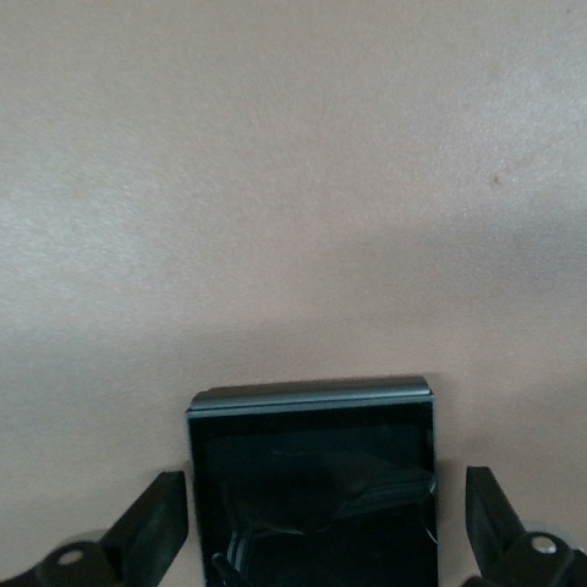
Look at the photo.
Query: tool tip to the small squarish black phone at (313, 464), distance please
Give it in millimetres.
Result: approximately 30 millimetres
